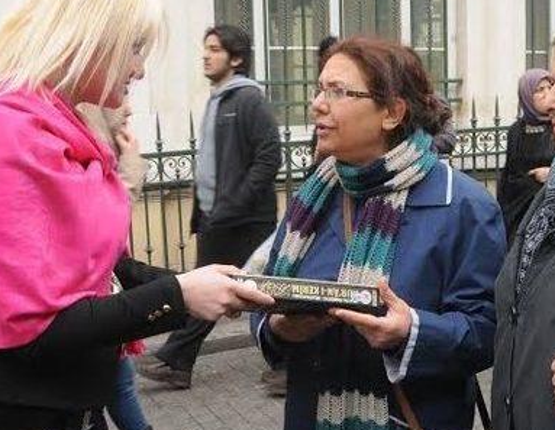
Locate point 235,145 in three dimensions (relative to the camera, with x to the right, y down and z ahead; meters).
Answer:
(-0.25, -0.41, 5.54)

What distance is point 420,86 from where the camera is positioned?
7.78 ft

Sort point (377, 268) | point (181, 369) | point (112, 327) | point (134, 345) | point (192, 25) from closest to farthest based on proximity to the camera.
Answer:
point (112, 327) → point (377, 268) → point (134, 345) → point (181, 369) → point (192, 25)

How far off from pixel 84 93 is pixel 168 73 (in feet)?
18.9

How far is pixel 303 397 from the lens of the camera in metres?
2.32

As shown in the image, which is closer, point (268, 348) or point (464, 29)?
point (268, 348)

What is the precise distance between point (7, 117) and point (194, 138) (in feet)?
19.0

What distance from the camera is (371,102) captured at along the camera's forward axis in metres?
2.30

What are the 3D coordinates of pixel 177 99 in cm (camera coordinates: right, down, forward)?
(-81, -95, 765)

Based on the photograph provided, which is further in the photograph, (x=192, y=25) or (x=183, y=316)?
(x=192, y=25)

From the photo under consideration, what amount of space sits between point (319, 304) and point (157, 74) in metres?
5.51

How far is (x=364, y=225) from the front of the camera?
224 cm

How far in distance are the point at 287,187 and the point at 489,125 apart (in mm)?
2696

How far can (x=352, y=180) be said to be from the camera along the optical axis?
2303 mm

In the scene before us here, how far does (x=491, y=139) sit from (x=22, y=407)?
7.48 m

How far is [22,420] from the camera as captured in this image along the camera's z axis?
1.83 meters

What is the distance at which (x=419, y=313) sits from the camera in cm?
207

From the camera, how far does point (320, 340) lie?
2288 mm

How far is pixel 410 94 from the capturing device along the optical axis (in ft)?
7.70

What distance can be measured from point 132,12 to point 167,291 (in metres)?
0.56

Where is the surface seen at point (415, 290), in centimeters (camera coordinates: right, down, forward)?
(33, 18, 221)

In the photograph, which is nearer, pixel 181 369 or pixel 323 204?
pixel 323 204

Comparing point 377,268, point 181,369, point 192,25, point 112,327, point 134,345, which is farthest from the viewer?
point 192,25
